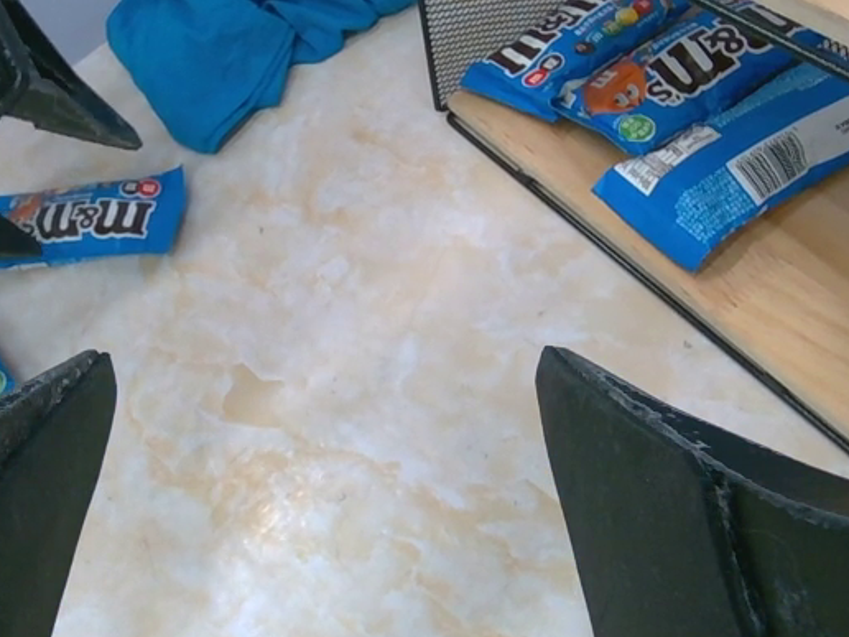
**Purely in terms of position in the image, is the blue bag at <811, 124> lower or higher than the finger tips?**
Higher.

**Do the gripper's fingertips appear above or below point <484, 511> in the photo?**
Above.

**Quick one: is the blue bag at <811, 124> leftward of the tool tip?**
Nope.

